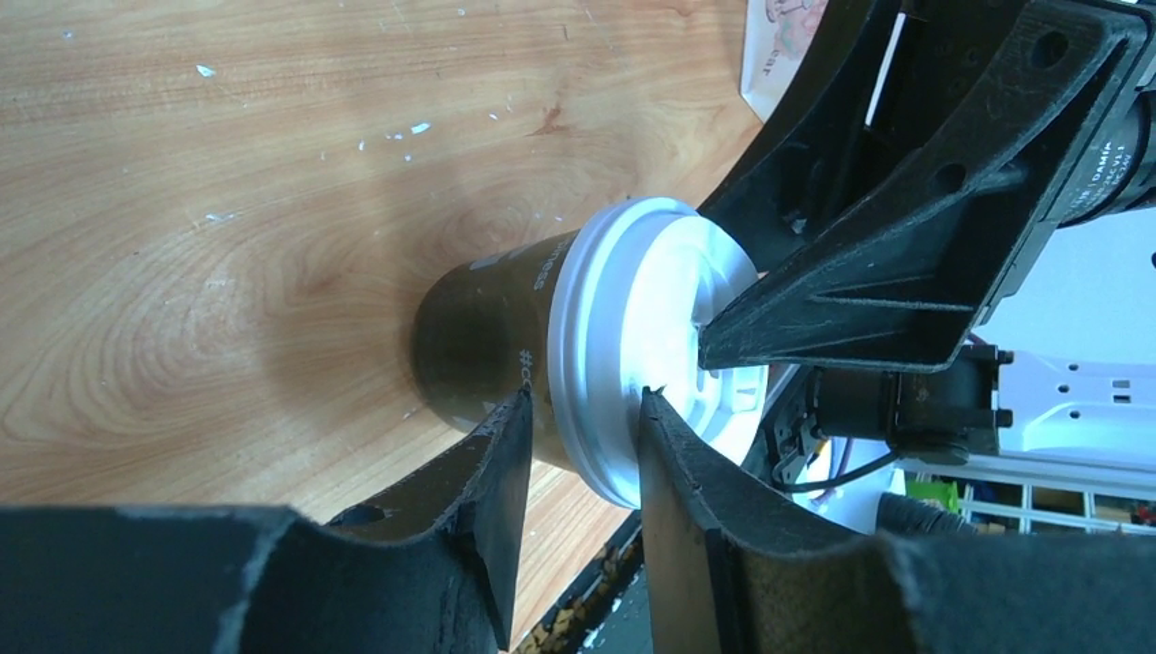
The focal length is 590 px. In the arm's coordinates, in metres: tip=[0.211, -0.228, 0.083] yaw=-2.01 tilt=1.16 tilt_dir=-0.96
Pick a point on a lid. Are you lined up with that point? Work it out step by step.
Lid: at (656, 269)
Spot straight below the gripper: (395, 384)
Offset right in the image ≈ 0.009 m
Offset up in the image ≈ 0.034 m
Image right, in the arm's axes = (cos(yaw), sin(yaw)) = (cos(-2.01), sin(-2.01)) = (-0.425, -0.905)
Image up, in the arm's axes = (-sin(yaw), cos(yaw)) = (0.905, -0.425)
Move = offset right × image right + offset up × image up = 0.009 × (-0.425, -0.905) + 0.034 × (0.905, -0.425) = (0.027, -0.023) m
Target = tip + move = (0.211, -0.228) + (0.027, -0.023) = (0.238, -0.251) m
Distance to move = √(0.027² + (-0.023)²) = 0.035 m
Lined up (within 0.02 m)? 0.035 ≥ 0.02, so no
